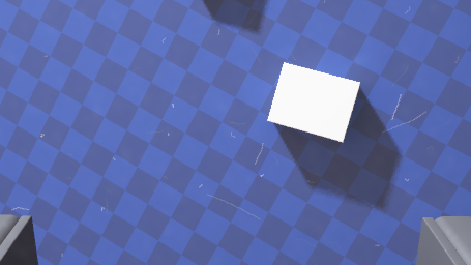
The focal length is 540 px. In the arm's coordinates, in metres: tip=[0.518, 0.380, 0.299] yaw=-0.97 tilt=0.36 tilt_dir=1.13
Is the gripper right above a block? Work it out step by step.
Block: at (314, 101)
Where the gripper would land: (303, 145)
Error right in the image: about 0.008 m
Error up in the image: about 0.035 m
Image right, in the arm's axes = (cos(yaw), sin(yaw)) = (cos(-0.97), sin(-0.97)) = (0.565, -0.825)
Image up, in the arm's axes = (-sin(yaw), cos(yaw)) = (0.825, 0.565)
Move = error right * image right + error up * image up = 0.008 * (0.565, -0.825) + 0.035 * (0.825, 0.565) = (0.033, 0.013) m
Target = tip + move = (0.518, 0.380) + (0.033, 0.013) = (0.551, 0.393) m
Length of the move = sqrt(0.033^2 + 0.013^2) = 0.035 m
Lined up (within 0.02 m)? 0.035 >= 0.02, so no
